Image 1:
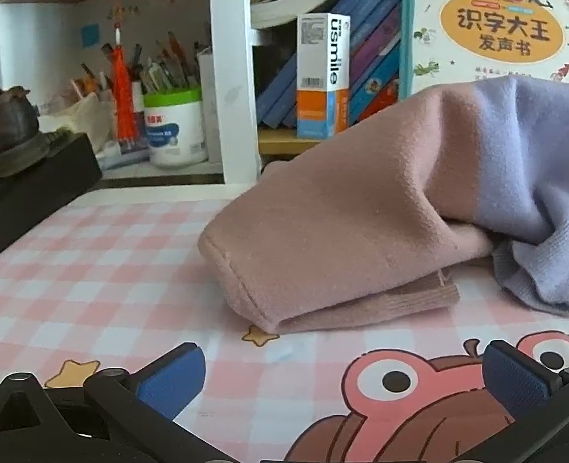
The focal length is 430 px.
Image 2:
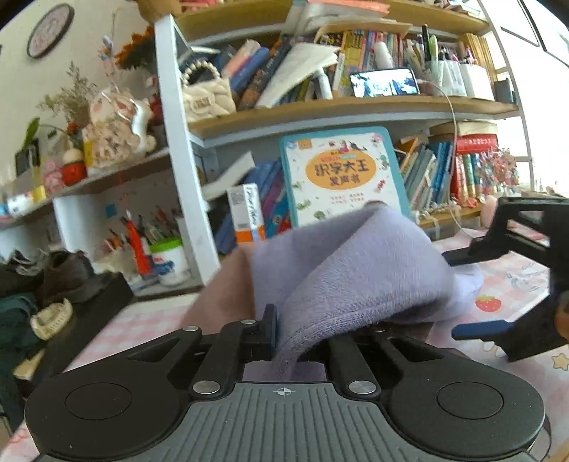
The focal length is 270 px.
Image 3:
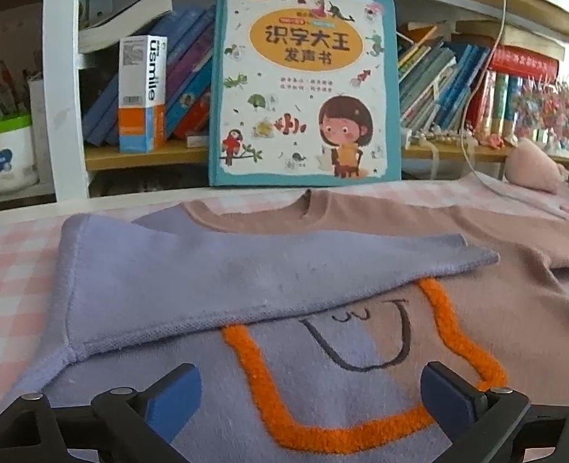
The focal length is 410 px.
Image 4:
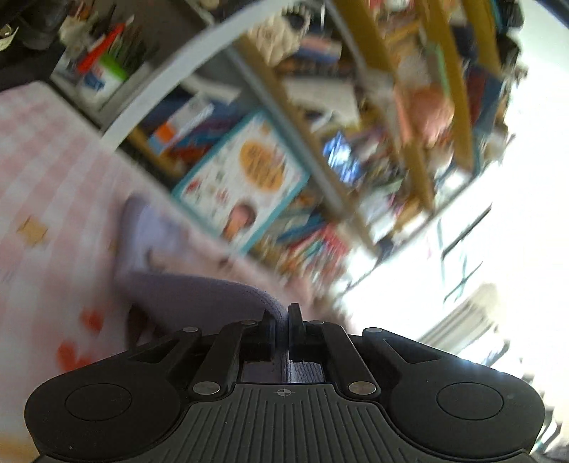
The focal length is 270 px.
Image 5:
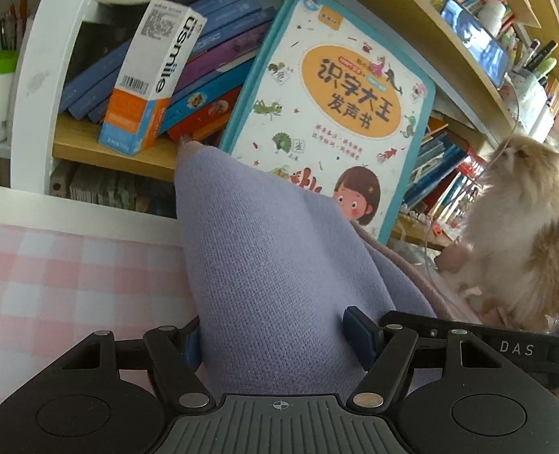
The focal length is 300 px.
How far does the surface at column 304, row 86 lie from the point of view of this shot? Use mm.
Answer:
278
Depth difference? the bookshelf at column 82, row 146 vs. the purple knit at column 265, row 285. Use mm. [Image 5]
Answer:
94
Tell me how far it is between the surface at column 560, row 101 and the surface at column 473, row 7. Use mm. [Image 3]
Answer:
250
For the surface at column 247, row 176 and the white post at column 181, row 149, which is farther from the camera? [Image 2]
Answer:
surface at column 247, row 176
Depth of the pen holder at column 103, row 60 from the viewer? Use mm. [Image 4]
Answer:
337
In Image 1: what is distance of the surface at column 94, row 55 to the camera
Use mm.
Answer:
739
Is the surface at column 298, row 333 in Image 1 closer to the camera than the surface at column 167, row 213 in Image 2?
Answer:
yep
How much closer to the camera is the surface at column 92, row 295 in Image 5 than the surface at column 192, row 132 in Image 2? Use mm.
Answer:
319
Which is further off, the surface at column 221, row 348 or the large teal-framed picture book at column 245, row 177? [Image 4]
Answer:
large teal-framed picture book at column 245, row 177
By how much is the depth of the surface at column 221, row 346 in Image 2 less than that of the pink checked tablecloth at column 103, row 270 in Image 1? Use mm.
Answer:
237
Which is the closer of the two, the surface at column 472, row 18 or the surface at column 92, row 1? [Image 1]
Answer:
surface at column 472, row 18
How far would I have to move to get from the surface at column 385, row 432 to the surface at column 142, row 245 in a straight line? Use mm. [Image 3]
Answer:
227
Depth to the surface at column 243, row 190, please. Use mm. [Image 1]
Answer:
468
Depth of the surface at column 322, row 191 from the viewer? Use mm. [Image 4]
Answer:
940
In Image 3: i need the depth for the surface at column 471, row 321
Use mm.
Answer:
233
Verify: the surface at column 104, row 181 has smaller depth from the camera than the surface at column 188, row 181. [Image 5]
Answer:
nope
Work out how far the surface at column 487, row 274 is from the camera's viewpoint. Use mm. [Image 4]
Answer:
2814
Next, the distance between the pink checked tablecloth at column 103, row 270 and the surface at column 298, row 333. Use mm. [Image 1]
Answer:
174
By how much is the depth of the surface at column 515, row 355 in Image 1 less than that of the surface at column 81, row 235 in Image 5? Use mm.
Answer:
89
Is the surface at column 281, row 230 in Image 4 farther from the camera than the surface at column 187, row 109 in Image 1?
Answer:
yep
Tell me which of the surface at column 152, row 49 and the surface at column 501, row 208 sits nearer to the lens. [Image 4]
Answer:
surface at column 152, row 49
